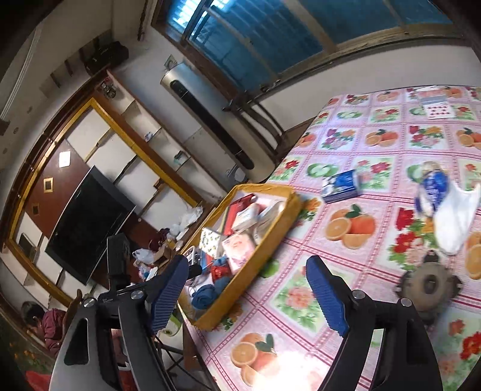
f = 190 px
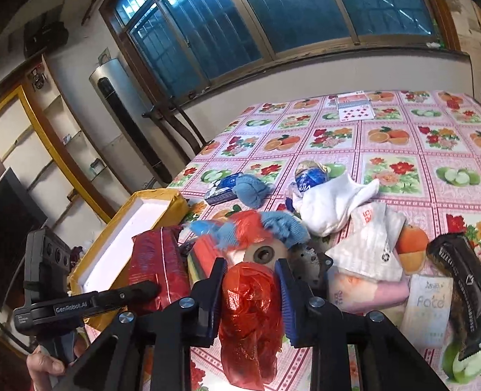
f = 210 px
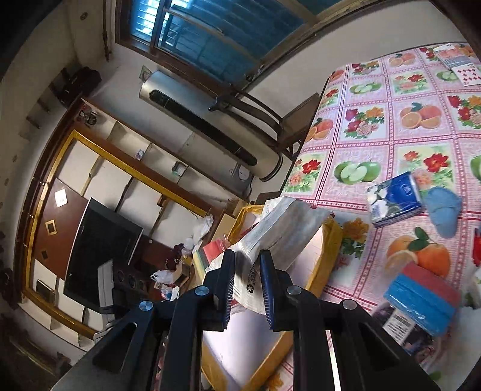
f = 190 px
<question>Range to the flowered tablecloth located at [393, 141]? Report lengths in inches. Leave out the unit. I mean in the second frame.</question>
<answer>11.5</answer>
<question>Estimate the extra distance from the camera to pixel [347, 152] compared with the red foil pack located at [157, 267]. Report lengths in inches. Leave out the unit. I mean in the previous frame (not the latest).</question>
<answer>4.3</answer>
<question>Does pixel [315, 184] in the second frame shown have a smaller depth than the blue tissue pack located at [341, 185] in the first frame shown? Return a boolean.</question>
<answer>True</answer>
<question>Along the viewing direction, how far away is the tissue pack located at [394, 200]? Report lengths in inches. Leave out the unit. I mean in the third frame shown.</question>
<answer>6.6</answer>
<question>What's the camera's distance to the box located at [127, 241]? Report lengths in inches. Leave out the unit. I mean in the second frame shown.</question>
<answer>16.8</answer>
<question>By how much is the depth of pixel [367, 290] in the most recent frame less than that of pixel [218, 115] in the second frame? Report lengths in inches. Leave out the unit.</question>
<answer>60.6</answer>
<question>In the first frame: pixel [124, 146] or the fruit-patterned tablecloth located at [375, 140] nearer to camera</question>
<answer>fruit-patterned tablecloth located at [375, 140]</answer>
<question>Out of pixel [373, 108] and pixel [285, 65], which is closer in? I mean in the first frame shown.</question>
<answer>pixel [373, 108]</answer>
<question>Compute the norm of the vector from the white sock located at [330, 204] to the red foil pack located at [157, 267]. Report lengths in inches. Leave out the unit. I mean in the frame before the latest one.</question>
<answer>8.5</answer>
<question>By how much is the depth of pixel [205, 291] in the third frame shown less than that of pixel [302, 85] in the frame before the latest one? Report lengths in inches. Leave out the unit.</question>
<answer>43.7</answer>
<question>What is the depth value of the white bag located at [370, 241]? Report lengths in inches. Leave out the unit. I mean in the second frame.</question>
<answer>5.3</answer>
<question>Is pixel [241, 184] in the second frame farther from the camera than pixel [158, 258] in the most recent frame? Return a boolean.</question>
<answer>False</answer>
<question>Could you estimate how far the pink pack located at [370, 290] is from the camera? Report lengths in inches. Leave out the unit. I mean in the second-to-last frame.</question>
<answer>5.3</answer>
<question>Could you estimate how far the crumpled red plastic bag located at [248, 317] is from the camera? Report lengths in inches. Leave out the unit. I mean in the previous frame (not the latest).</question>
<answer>3.2</answer>
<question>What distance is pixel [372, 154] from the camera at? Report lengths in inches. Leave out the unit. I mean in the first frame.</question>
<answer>12.5</answer>
